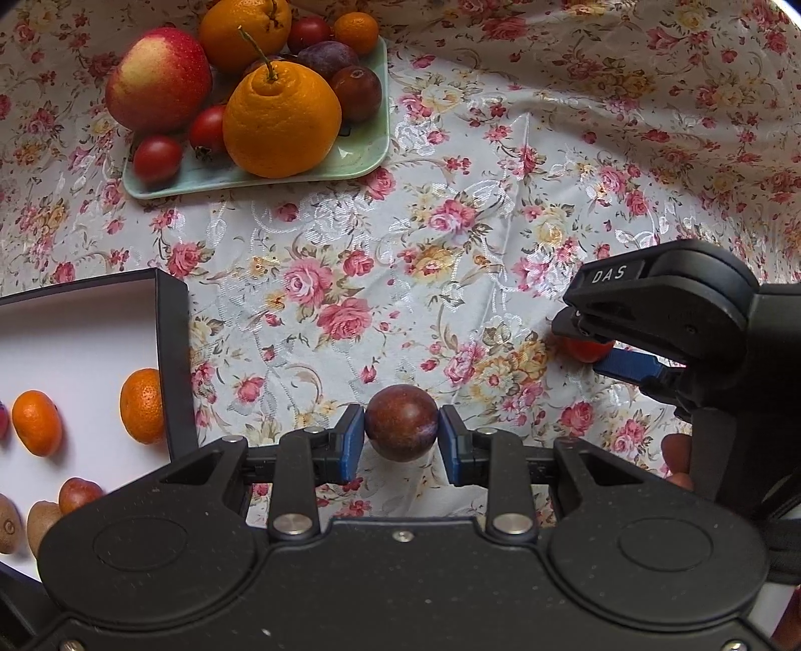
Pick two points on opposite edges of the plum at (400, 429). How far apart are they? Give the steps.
Real span ≈ 3.0 cm
Edge pixels: (399, 461), (403, 384)
Apparent span = √((403 − 399)² + (461 − 384)²) = 77 px
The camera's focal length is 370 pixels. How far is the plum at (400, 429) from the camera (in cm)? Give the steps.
Depth = focal length × real span ÷ apparent span = 370 × 3.0 ÷ 77 = 14.4 cm
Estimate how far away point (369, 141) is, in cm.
21.4
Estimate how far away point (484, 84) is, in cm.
22.7
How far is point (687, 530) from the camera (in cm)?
4.7
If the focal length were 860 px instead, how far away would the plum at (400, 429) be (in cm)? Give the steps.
Depth = focal length × real span ÷ apparent span = 860 × 3.0 ÷ 77 = 33.5 cm
